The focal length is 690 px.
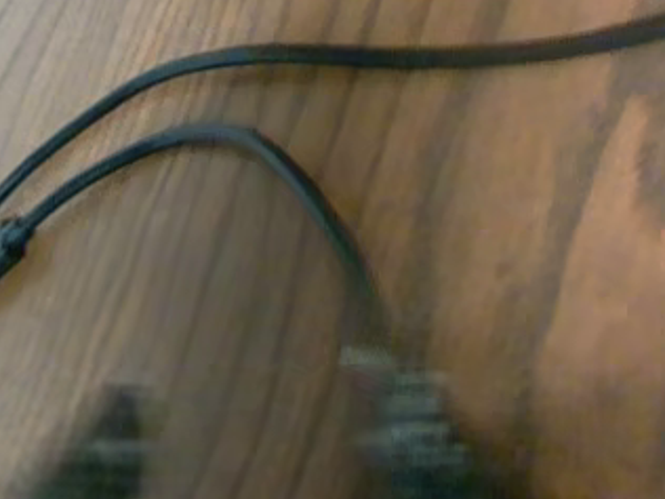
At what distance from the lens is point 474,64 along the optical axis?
0.148 metres

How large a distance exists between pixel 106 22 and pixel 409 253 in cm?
14.0

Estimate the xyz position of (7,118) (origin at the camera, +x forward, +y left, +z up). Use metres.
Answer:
(0.228, 0.115, 0.046)

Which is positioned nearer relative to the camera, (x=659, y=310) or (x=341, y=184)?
(x=659, y=310)

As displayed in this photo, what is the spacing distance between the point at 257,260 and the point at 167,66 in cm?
7.1

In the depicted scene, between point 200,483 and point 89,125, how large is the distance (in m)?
0.115

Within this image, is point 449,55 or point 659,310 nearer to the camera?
point 659,310

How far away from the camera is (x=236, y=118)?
177mm

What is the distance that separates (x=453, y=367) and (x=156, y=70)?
0.122m

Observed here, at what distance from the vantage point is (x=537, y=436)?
0.403 ft

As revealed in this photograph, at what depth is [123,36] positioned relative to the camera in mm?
211

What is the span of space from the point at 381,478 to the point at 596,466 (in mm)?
37

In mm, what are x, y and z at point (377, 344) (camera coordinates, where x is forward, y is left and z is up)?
(140, -8, -19)

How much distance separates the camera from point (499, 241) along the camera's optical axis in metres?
0.135

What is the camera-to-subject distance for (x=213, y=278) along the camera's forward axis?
164mm

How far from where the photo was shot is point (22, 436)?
7.05 inches

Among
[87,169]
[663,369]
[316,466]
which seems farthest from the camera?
[87,169]

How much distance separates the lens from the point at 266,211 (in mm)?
163

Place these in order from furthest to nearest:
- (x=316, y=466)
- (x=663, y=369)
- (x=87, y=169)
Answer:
(x=87, y=169), (x=316, y=466), (x=663, y=369)

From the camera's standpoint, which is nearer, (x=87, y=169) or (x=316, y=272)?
(x=316, y=272)

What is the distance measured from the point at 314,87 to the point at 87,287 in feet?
0.272

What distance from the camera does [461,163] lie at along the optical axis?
144mm

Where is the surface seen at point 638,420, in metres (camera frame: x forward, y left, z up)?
(0.117, -0.048, -0.027)
